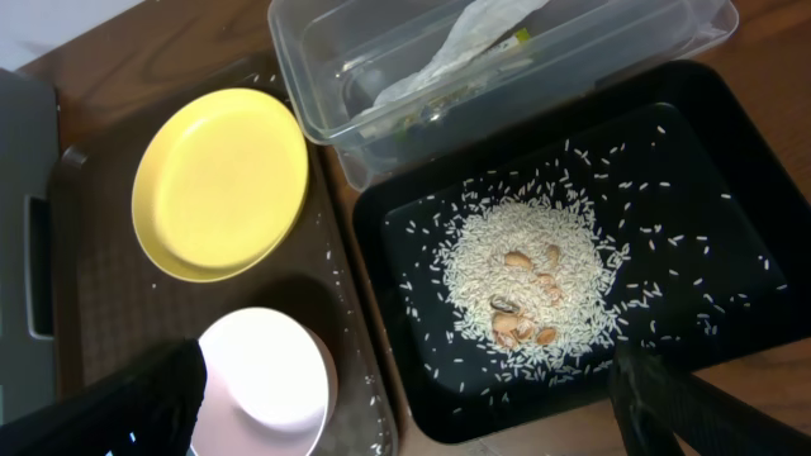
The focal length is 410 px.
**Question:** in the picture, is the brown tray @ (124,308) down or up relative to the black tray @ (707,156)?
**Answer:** down

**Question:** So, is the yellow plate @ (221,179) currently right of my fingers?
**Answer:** no

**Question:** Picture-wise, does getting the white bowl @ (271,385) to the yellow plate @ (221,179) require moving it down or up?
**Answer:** up

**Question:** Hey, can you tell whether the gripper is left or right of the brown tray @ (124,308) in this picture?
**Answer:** right

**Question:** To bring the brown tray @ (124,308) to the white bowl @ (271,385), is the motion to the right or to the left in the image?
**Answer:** right

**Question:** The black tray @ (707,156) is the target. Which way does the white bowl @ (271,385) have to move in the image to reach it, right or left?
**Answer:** right

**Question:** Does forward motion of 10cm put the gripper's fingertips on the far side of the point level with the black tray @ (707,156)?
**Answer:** no

